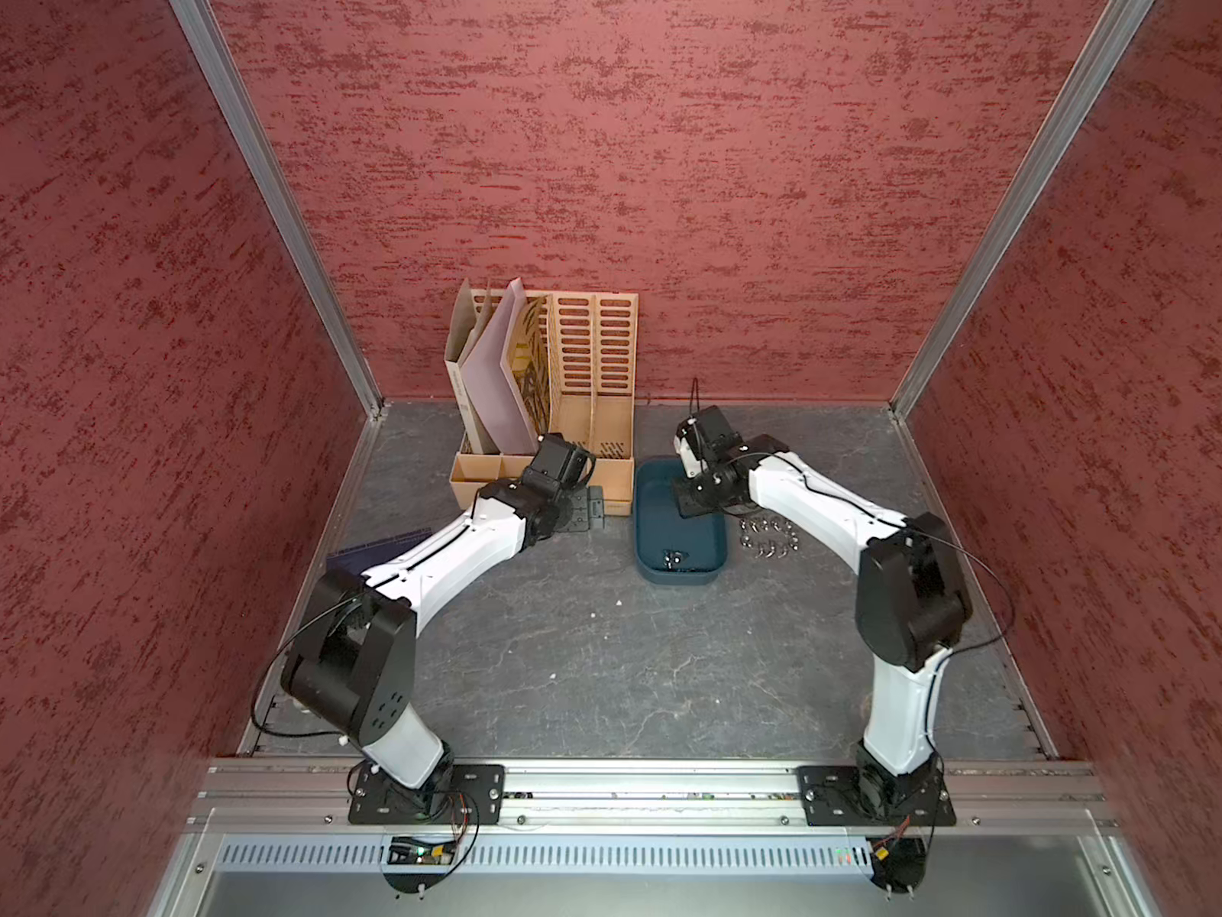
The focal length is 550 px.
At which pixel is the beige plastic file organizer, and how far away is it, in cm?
(572, 358), 117.4 cm
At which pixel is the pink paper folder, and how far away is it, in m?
(504, 414), 1.024 m
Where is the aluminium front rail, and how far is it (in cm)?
(541, 794), 76.8 cm
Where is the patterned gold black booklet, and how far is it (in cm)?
(530, 364), 102.2 cm
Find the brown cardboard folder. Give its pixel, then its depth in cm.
(467, 318), 98.5 cm
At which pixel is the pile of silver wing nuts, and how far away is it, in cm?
(671, 558), 97.8 cm
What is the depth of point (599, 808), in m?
0.75
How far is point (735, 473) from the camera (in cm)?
69.1
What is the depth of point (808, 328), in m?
1.12
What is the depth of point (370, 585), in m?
0.48
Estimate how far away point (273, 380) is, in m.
0.91
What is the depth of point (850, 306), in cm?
107.8
